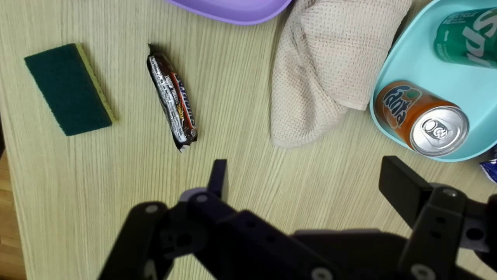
How far should the jaws open to grab the dark-wrapped chocolate bar (m)? Digits only.
0.033
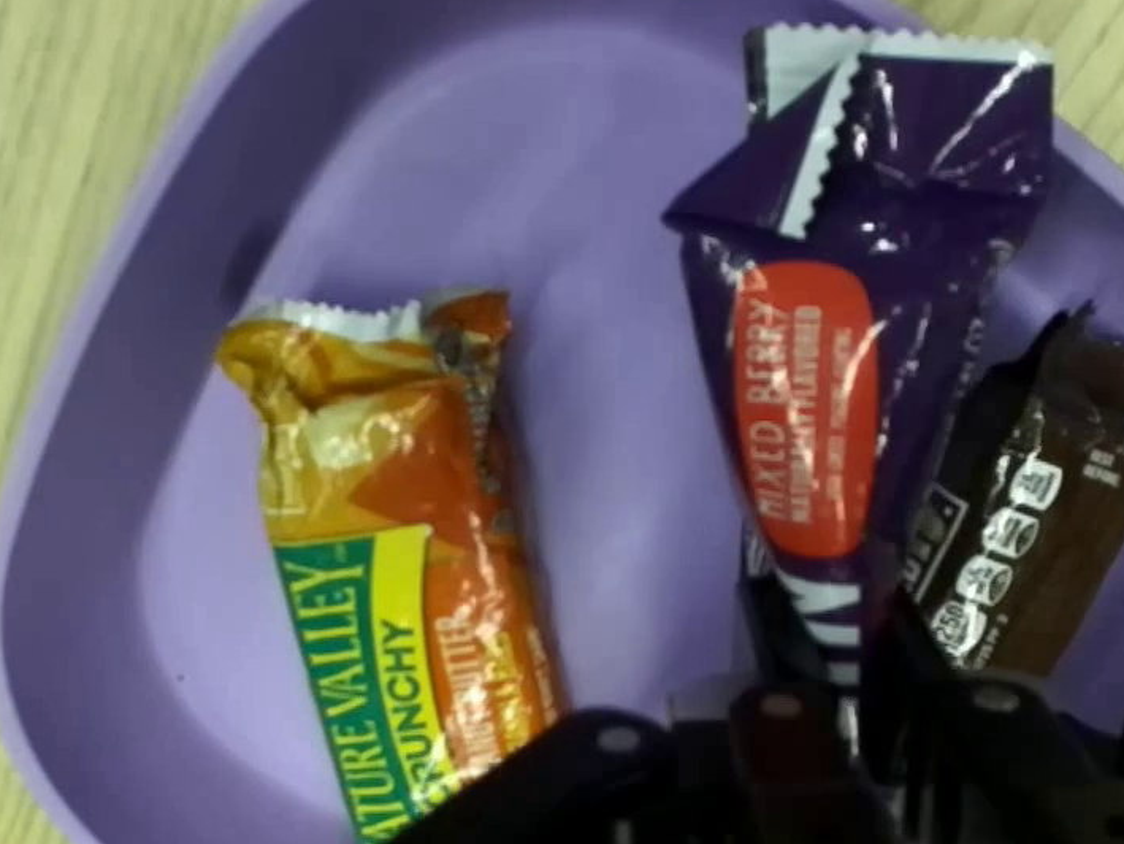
How far should the jaws open to grab the red label (m)? Digits only.
0.017
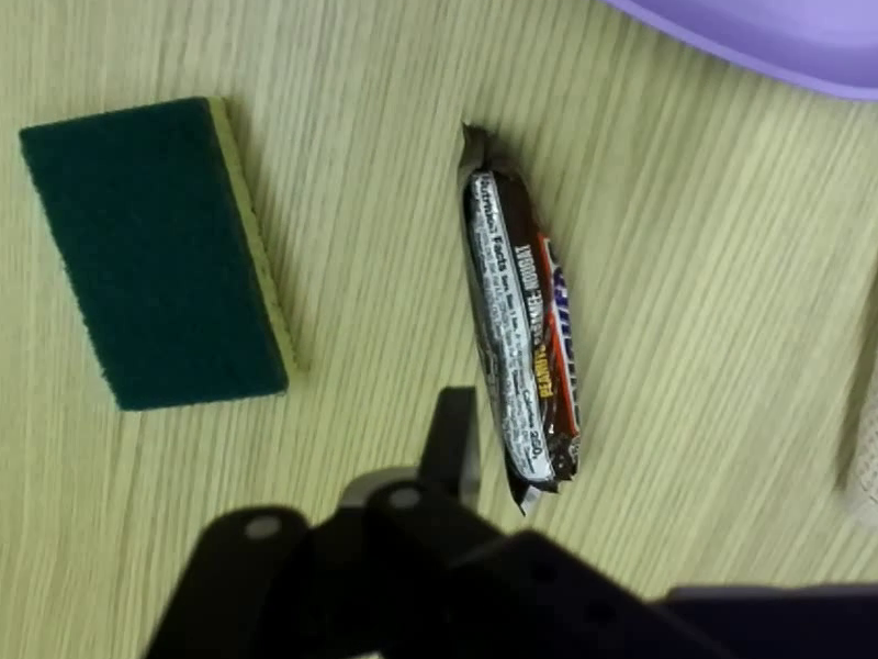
How far should the jaws open to grab the brown-wrapped candy bar (m)? Digits only.
0.034
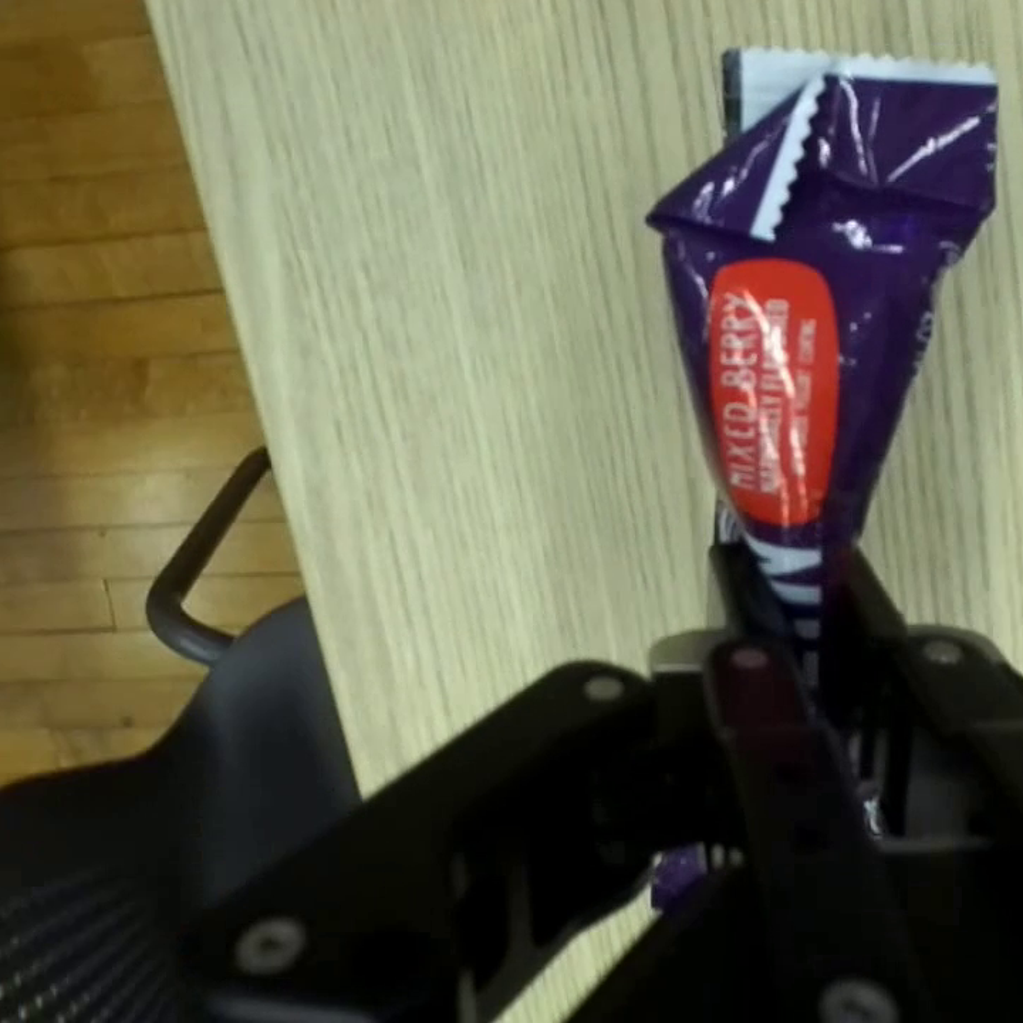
How far should the jaws open to grab the rounded red label (m)? Digits only.
0.017
